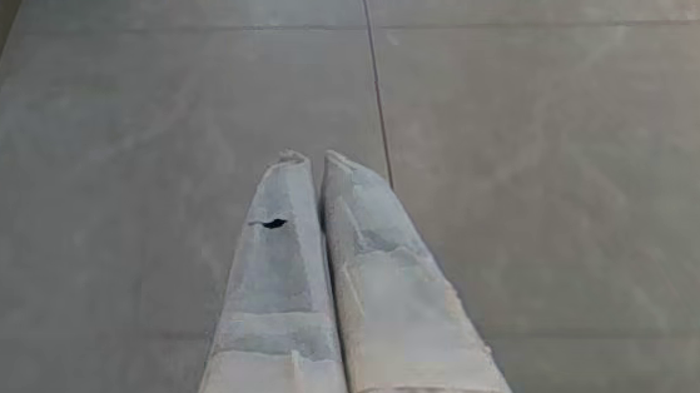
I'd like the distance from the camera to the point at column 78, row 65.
I'd say 124.3 cm.
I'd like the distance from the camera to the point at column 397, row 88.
I'd say 124.8 cm.
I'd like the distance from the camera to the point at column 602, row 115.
I'd say 122.8 cm.
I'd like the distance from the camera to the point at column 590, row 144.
I'd say 118.1 cm.
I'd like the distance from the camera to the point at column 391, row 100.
I'd say 122.7 cm.
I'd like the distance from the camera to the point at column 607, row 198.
I'd say 110.5 cm.
